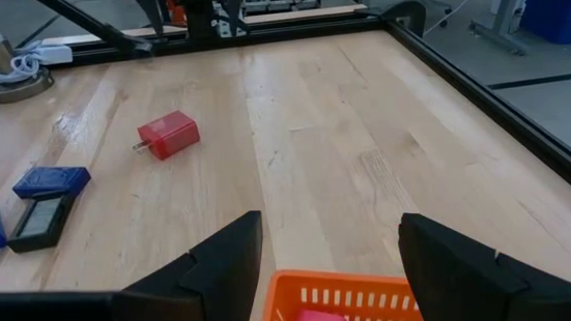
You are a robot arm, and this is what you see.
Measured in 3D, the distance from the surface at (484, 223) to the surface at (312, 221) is 6.1 in.
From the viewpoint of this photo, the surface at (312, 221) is 12.1 in away.
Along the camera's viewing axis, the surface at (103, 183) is 14.5 in out.
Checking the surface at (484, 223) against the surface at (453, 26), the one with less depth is the surface at (484, 223).
